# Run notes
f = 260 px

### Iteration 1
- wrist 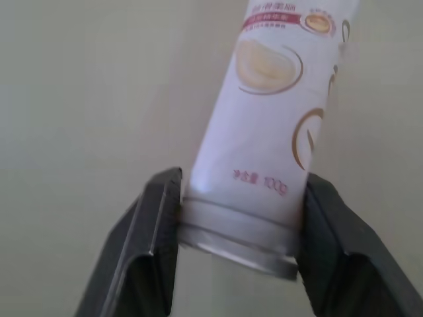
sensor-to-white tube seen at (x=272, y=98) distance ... 86 mm.
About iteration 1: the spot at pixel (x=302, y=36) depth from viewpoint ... 94 mm.

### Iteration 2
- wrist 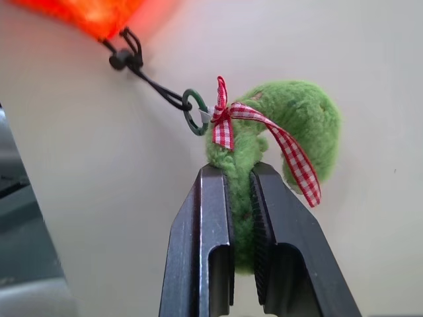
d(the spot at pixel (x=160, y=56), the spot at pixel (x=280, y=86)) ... 98 mm.
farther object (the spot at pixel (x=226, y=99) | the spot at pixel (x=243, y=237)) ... The spot at pixel (x=226, y=99).
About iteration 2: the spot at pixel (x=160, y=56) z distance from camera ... 169 mm.
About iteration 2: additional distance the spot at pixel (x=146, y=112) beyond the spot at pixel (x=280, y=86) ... 55 mm.
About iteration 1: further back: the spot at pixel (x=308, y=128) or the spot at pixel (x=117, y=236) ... The spot at pixel (x=308, y=128).
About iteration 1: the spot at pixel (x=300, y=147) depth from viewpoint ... 81 mm.
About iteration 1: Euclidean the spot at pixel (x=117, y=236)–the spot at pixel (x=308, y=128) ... 65 mm.
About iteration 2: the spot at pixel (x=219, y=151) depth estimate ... 88 mm.
